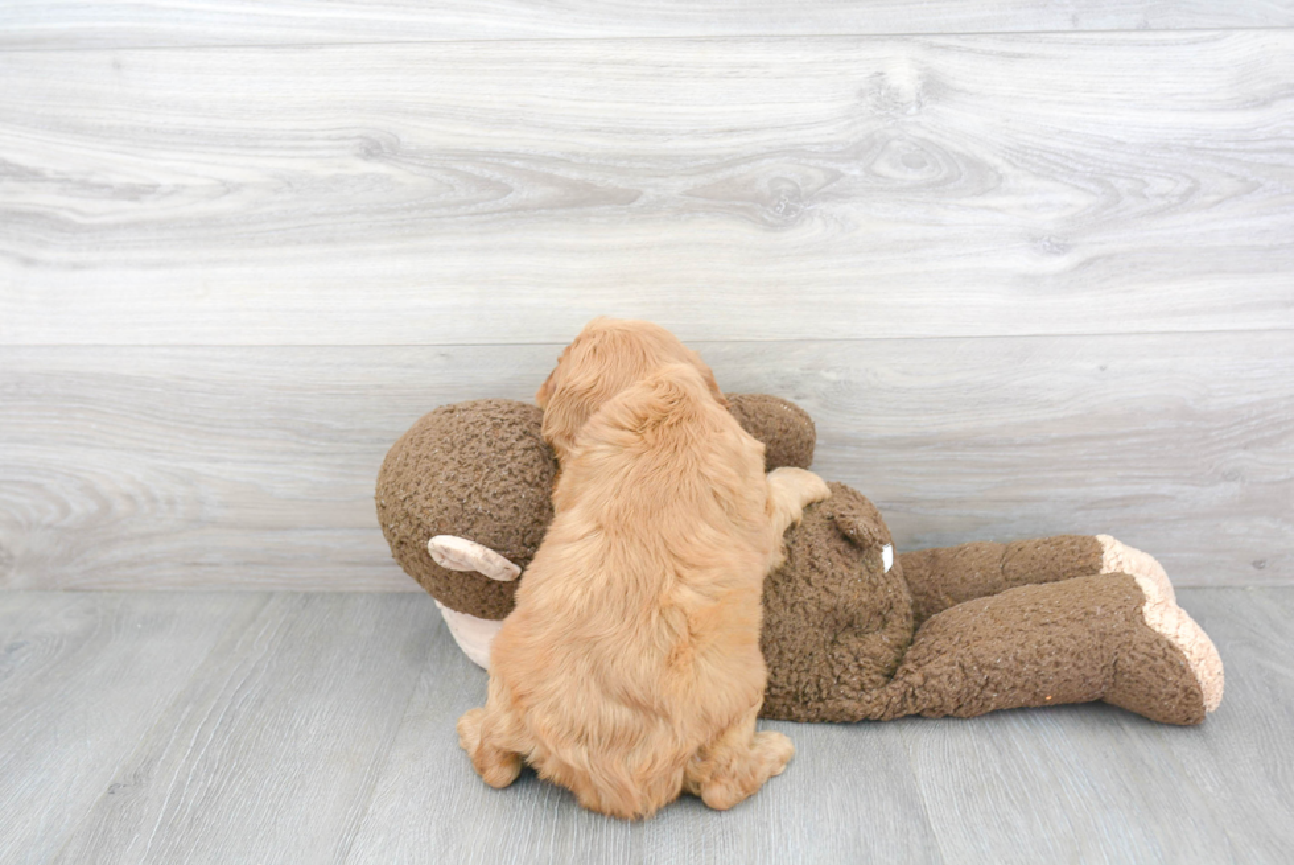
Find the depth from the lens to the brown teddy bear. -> approx. 28.5 inches
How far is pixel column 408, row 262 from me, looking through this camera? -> approx. 32.0 inches
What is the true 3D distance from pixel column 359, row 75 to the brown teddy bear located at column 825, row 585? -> approx. 17.7 inches
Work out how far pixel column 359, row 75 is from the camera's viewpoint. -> approx. 30.8 inches
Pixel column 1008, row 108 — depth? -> approx. 30.5 inches
